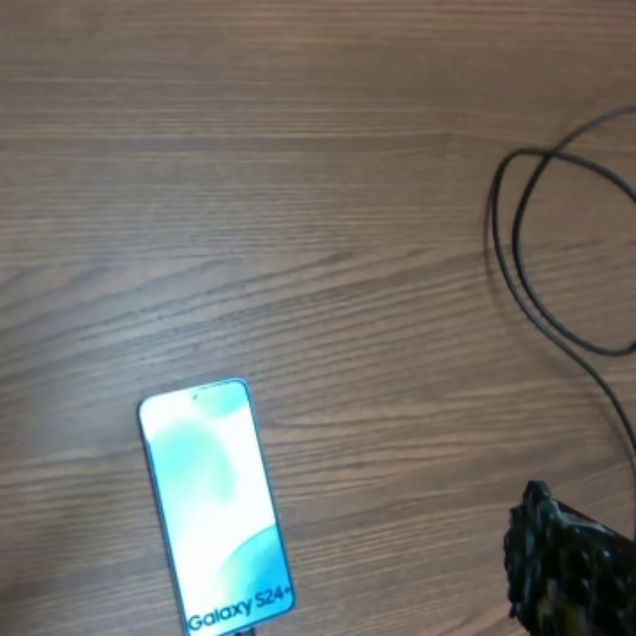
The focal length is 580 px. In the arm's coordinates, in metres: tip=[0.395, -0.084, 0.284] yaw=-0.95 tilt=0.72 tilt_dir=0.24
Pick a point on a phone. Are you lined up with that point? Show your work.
Phone: at (196, 421)
Going straight down, the gripper lands at: (101, 456)
Error right in the picture ≈ 0.060 m
Error up in the picture ≈ 0.024 m
Picture right, in the arm's axes = (cos(yaw), sin(yaw)) = (cos(-0.95), sin(-0.95)) = (0.582, -0.813)
Picture up, in the arm's axes = (-sin(yaw), cos(yaw)) = (0.813, 0.582)
Move = error right · picture right + error up · picture up = 0.060 · (0.582, -0.813) + 0.024 · (0.813, 0.582) = (0.054, -0.035) m
Goal = tip + move = (0.395, -0.084) + (0.054, -0.035) = (0.449, -0.119) m
Distance to move = √(0.054² + (-0.035)²) = 0.064 m
Lined up (within 0.02 m)? 0.064 ≥ 0.02, so no
